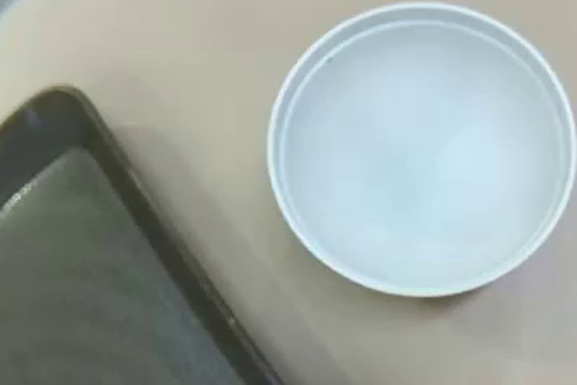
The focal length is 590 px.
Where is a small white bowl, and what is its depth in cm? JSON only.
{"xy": [425, 148], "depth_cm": 25.2}
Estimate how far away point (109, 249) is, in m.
0.27
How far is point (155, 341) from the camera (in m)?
0.25
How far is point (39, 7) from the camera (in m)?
0.31
